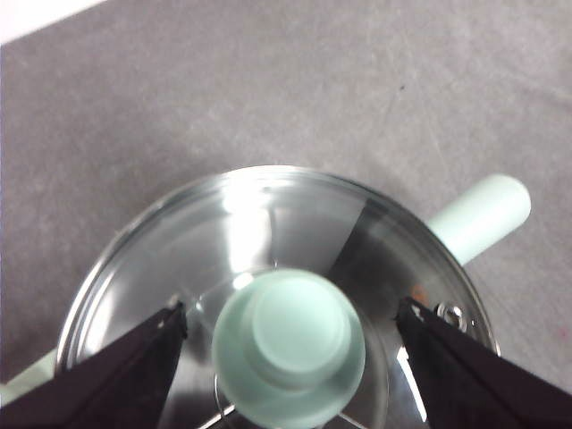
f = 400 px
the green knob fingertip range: 0.6 in
